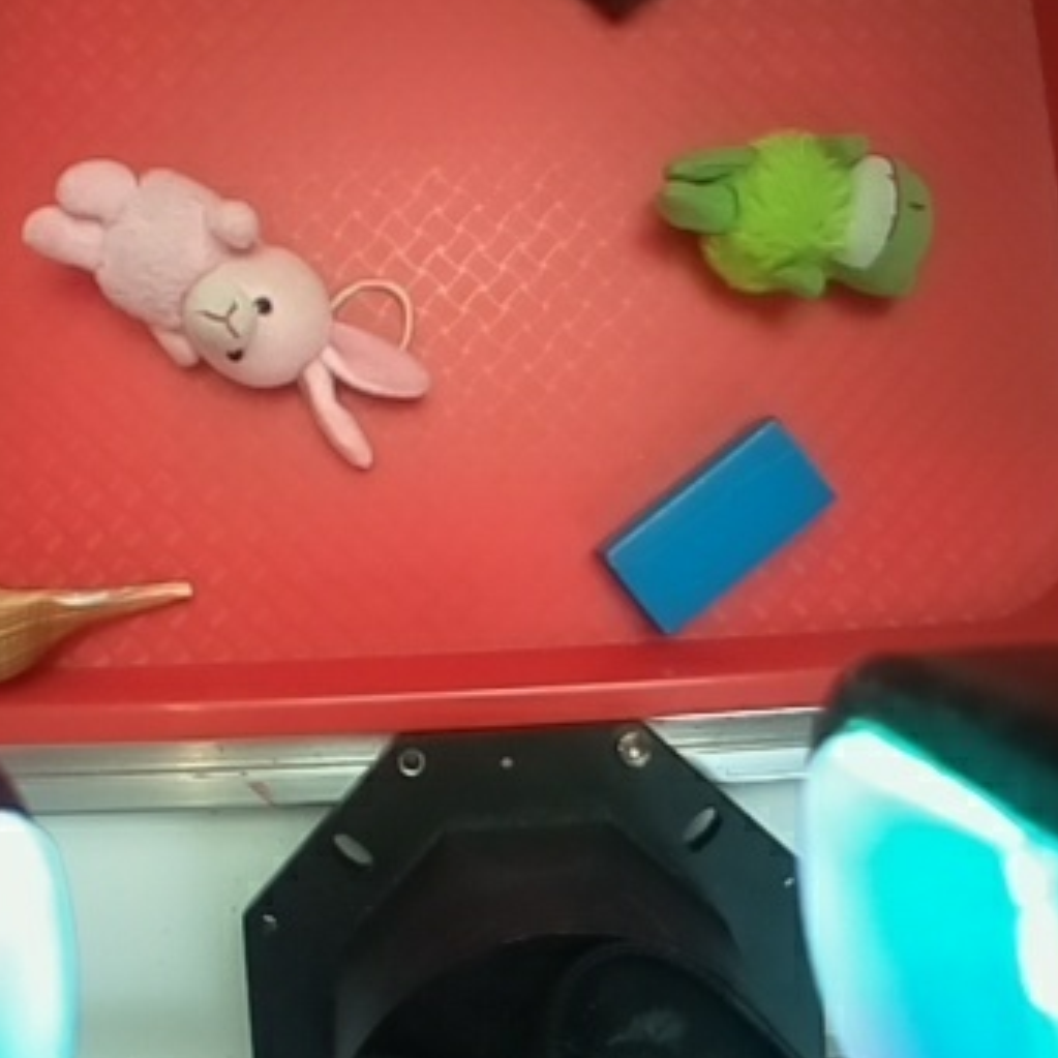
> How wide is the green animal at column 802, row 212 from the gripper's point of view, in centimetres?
4.4
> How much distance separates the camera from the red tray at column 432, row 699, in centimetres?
28.3
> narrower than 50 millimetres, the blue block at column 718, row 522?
Yes
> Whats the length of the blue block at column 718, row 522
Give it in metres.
0.063
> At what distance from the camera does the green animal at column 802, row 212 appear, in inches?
10.4
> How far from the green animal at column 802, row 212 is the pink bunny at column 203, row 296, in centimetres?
15.7
